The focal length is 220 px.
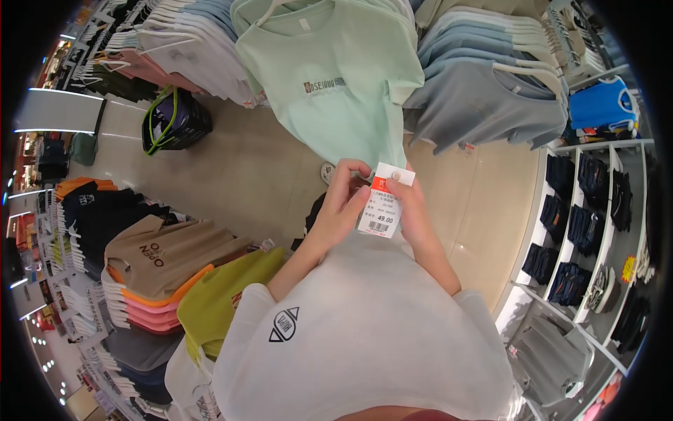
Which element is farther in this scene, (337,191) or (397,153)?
(337,191)

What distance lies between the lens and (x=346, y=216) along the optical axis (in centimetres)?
25.7

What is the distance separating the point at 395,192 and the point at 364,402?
0.219 metres

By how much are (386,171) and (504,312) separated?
179.8 centimetres

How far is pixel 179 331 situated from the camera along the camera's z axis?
1.718ft

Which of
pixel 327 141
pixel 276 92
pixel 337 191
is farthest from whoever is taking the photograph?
pixel 276 92

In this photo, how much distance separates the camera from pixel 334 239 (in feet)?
0.916

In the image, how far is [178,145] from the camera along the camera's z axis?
1.188 metres

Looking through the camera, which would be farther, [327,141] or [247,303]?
[327,141]

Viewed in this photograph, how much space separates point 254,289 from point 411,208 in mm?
277

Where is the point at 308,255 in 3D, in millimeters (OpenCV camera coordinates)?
(-38, 52, 305)

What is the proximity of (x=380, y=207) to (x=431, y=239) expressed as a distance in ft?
0.266

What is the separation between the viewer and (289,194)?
1.422m

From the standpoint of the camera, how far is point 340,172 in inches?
10.50

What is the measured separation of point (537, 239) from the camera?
1.056 metres

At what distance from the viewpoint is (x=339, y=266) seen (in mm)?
313

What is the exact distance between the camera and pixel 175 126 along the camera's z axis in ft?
3.256

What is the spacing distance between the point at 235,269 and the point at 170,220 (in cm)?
67.2

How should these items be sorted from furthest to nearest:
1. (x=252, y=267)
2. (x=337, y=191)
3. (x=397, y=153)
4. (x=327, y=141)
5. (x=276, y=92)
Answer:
(x=252, y=267) → (x=276, y=92) → (x=327, y=141) → (x=337, y=191) → (x=397, y=153)

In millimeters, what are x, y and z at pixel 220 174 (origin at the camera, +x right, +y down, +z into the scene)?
(-853, -327, 1430)

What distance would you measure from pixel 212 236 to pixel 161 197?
0.971 m

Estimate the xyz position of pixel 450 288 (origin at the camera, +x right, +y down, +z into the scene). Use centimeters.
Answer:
(19.5, 11.8, 31.4)
